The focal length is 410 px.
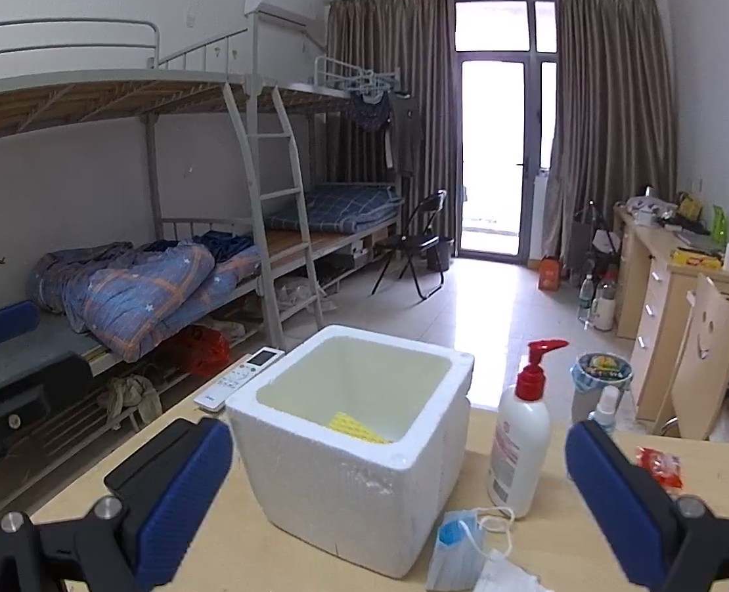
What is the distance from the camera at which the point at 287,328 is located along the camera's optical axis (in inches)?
98.88

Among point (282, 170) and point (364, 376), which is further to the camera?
point (282, 170)

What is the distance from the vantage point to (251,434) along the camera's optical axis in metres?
0.315

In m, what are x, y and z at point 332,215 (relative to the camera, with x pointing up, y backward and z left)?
(0.662, -3.278, 0.267)

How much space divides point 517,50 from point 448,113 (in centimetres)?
93.1

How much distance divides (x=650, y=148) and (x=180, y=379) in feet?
12.331

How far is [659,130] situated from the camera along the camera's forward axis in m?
2.481

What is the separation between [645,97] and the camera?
8.113 ft

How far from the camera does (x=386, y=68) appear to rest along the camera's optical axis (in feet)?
11.306

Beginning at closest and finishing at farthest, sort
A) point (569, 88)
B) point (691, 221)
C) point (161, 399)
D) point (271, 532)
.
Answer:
point (271, 532) < point (161, 399) < point (691, 221) < point (569, 88)

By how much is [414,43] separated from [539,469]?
3.882 m

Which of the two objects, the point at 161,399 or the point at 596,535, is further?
the point at 161,399

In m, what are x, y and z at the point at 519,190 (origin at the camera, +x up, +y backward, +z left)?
(1.007, -3.496, -1.436)

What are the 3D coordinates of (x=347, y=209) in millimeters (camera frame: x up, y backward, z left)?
(729, -3335, 151)

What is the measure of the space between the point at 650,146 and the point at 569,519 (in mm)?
3456

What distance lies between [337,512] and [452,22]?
3.958 m

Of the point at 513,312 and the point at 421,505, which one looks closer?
the point at 421,505

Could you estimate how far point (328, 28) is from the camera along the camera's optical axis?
11.698 ft

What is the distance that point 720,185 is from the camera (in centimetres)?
162.4

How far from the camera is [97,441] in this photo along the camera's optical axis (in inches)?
56.84

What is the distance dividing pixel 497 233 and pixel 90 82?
138.80 inches

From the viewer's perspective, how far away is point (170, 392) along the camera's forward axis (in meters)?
1.788

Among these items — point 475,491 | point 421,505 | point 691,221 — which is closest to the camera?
point 421,505
